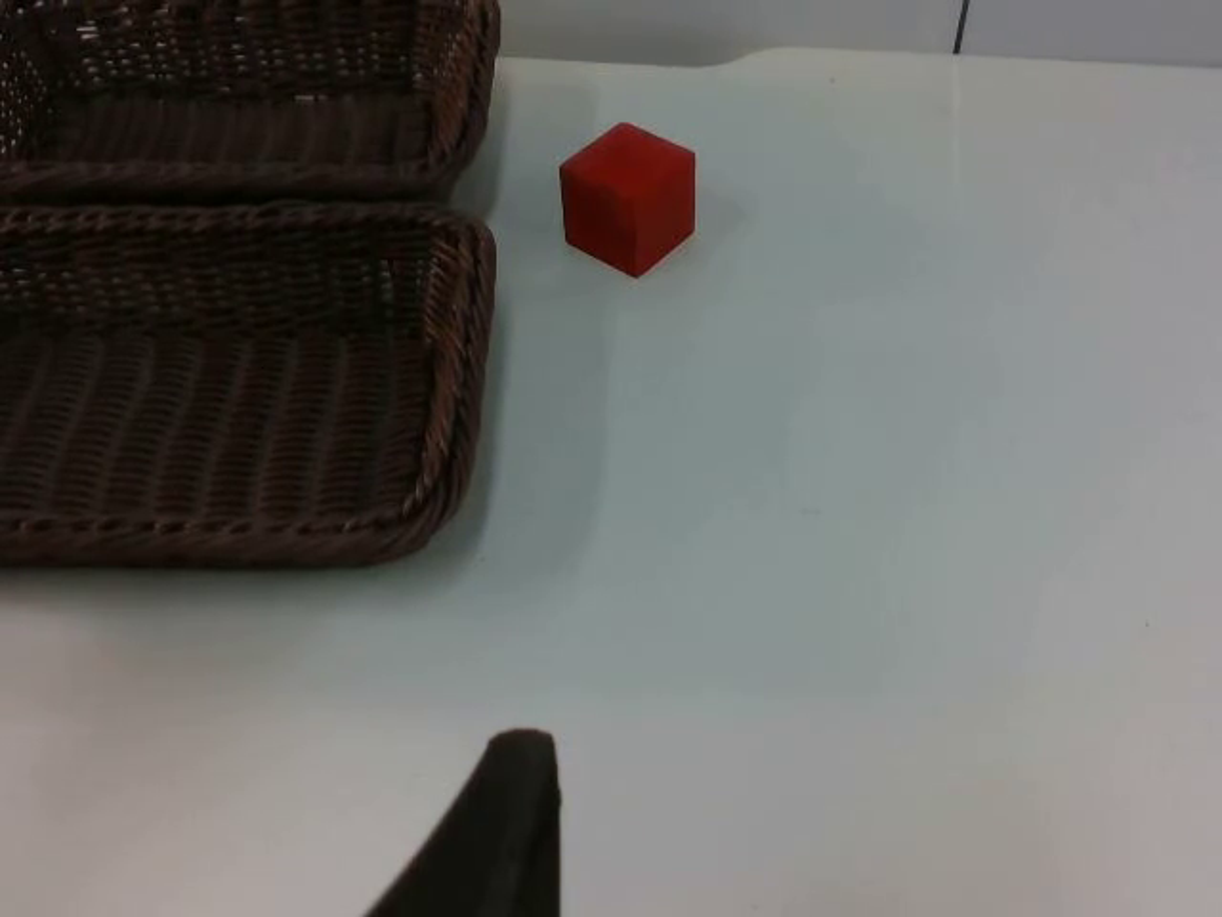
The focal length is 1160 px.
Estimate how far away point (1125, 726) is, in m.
0.424
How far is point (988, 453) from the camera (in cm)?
51.0
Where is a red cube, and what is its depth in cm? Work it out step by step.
Position in the image: (629, 199)
Endpoints: (628, 123), (628, 274)
Apparent size = 274 - 123 = 151 px
Actual size ≈ 7.6 cm
Distance from the camera = focal length * actual size / apparent size = 1160 * 7.6 / 151 = 58.4 cm
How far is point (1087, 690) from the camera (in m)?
0.433
